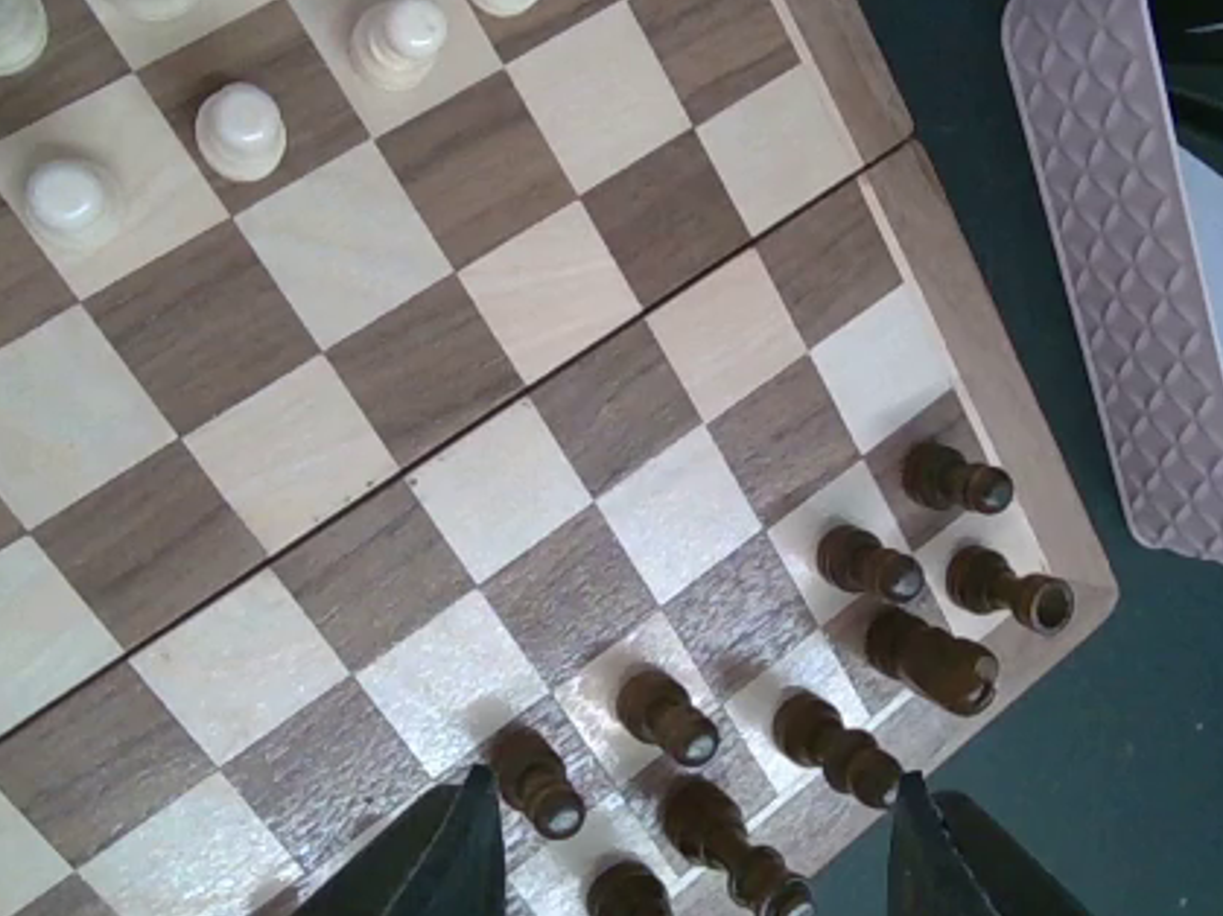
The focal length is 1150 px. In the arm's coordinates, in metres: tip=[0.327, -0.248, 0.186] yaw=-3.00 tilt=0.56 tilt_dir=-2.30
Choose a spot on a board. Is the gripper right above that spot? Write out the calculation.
Board: pixel (328, 479)
Spot straight below the gripper: (384, 551)
Error right in the image ≈ -0.011 m
Error up in the image ≈ 0.015 m
Image right, in the arm's axes = (cos(yaw), sin(yaw)) = (cos(-3.00), sin(-3.00)) = (-0.990, -0.141)
Image up, in the arm's axes = (-sin(yaw), cos(yaw)) = (0.141, -0.990)
Move = error right · image right + error up · image up = -0.011 · (-0.990, -0.141) + 0.015 · (0.141, -0.990) = (0.013, -0.013) m
New position = tip + move = (0.327, -0.248) + (0.013, -0.013) = (0.340, -0.261) m
Distance to move = √(0.013² + (-0.013)²) = 0.018 m
Lined up (within 0.02 m)? 0.018 < 0.02, so yes
